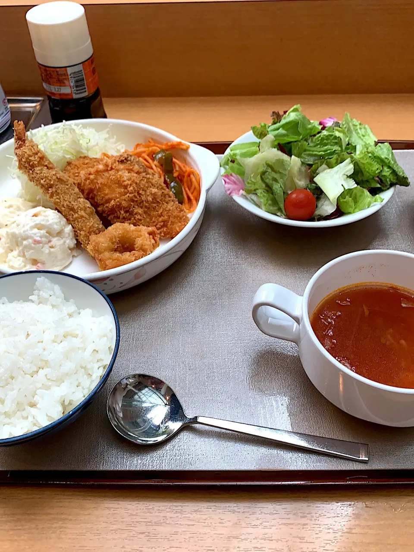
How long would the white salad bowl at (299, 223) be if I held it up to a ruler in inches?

approximately 5.0 inches

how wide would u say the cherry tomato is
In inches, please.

approximately 1.0 inches

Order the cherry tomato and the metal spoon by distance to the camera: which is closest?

the metal spoon

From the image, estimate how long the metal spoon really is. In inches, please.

approximately 6.6 inches

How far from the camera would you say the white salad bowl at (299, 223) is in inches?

approximately 19.8 inches

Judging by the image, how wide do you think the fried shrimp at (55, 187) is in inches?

approximately 0.9 inches

